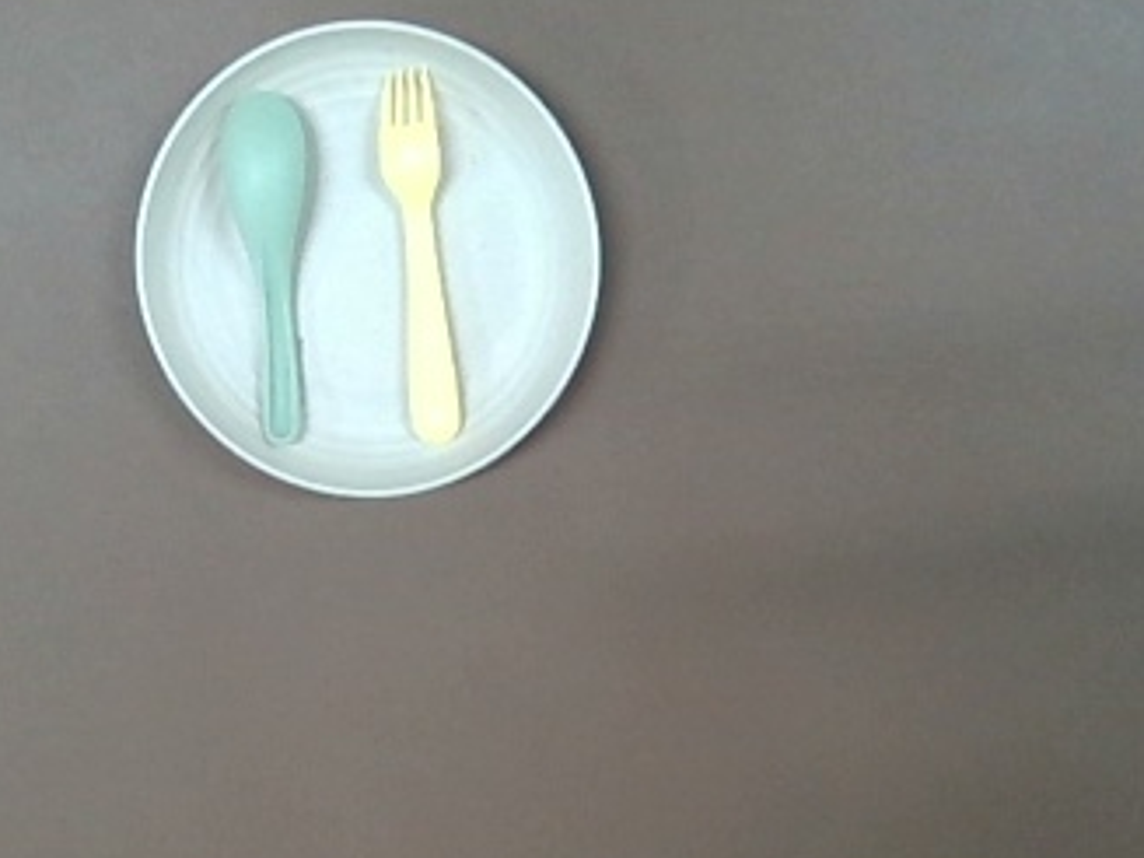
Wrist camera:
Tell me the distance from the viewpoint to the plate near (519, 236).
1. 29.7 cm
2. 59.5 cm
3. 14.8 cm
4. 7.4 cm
2
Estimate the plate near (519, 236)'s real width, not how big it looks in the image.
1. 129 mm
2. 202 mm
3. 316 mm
2
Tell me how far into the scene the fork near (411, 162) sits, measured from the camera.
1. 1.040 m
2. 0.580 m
2
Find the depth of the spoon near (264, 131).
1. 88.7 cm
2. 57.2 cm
2
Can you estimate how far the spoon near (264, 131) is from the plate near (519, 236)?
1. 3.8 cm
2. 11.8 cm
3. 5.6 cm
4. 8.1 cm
2
